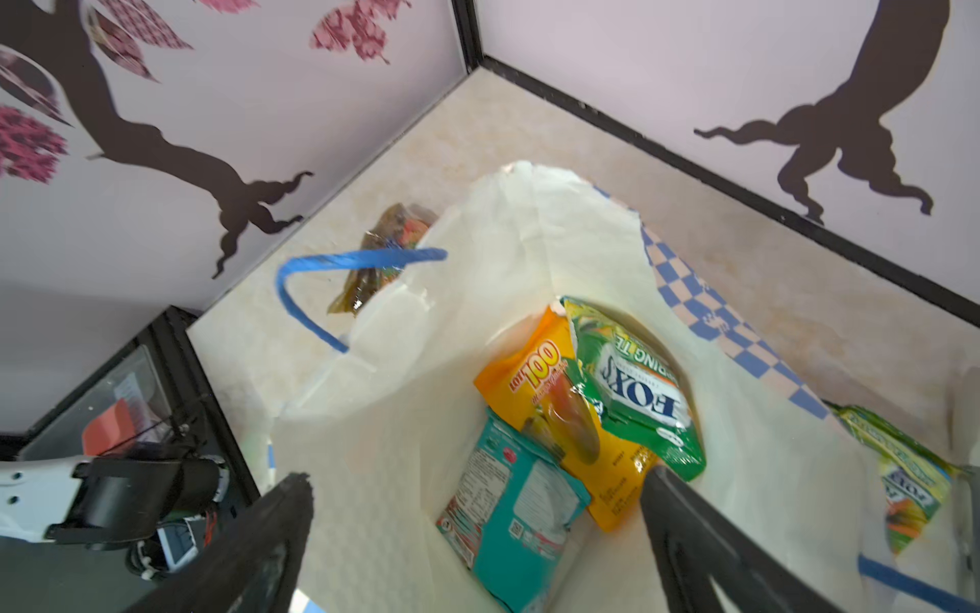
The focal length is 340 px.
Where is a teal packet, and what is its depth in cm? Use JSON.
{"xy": [508, 516], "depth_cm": 34.8}
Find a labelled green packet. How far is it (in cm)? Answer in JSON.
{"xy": [624, 377], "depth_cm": 28.0}
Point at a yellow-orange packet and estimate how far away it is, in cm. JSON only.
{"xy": [529, 392], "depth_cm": 37.8}
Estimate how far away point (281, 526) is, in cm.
8.2
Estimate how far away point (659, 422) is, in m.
0.270
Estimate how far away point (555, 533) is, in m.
0.333
